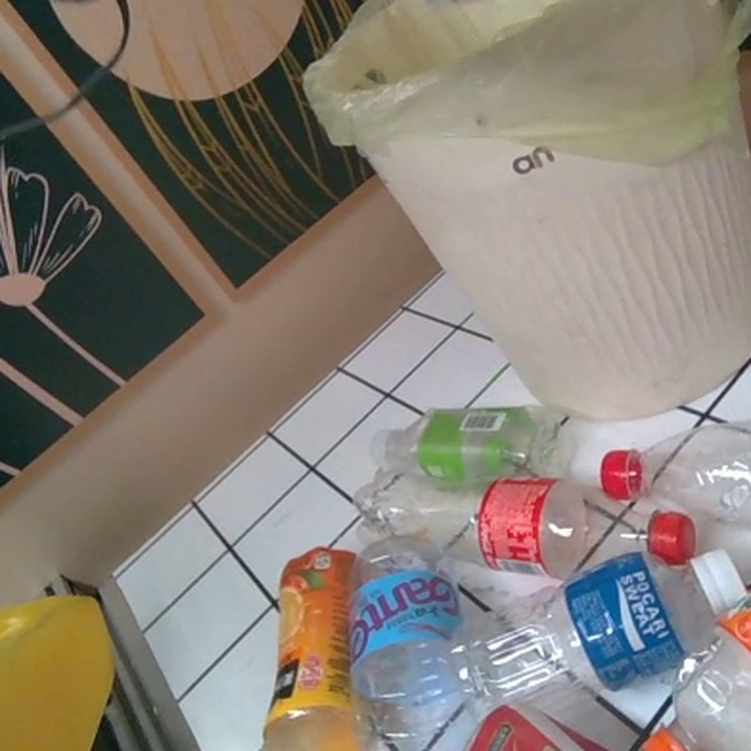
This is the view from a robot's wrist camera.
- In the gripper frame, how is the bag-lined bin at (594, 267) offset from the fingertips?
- Right: 8.0 centimetres, down: 8.9 centimetres, forward: 37.4 centimetres.
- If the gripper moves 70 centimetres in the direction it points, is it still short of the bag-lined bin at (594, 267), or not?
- No.
